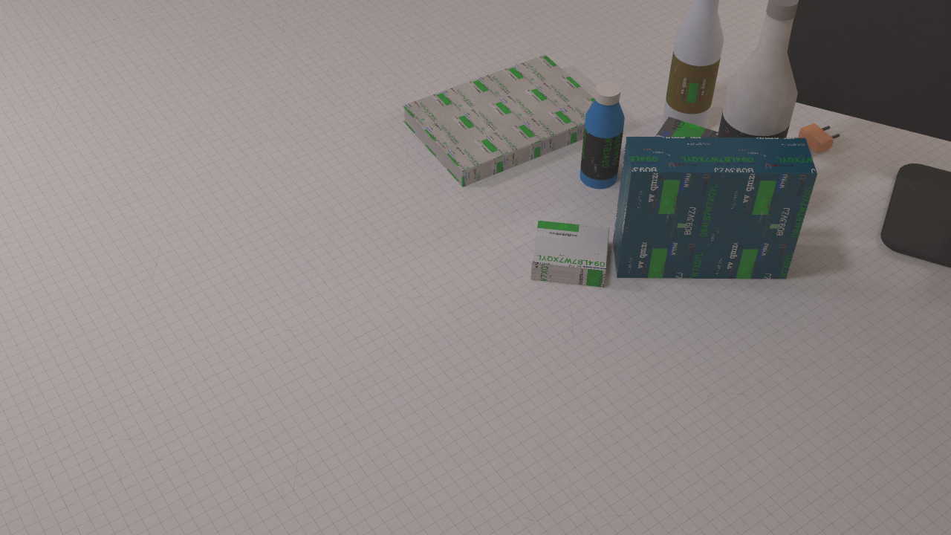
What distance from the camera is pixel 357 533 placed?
1.026 meters

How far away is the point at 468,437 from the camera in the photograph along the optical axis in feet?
3.622

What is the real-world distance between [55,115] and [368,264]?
0.525 meters

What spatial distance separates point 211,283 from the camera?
4.113ft

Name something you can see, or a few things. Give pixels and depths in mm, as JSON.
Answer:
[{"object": "book", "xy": [501, 119], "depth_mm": 1427}, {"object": "box", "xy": [570, 253], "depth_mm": 1248}]

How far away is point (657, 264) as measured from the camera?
4.082ft

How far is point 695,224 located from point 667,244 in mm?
41

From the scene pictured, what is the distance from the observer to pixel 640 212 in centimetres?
118.7

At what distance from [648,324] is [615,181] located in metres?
0.239

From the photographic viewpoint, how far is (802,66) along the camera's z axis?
4.173 feet

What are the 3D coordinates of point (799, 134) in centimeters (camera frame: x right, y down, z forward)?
(42.8, -17.5, 143.7)

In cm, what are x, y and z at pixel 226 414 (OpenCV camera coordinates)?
(-25.8, 15.2, 112.3)

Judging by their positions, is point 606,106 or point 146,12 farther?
point 146,12

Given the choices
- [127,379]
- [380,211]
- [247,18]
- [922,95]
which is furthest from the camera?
[247,18]

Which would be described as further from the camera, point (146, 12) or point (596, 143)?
point (146, 12)

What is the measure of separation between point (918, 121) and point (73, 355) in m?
0.987

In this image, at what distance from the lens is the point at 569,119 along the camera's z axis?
1.428 meters

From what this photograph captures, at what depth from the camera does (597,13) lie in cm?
165.2
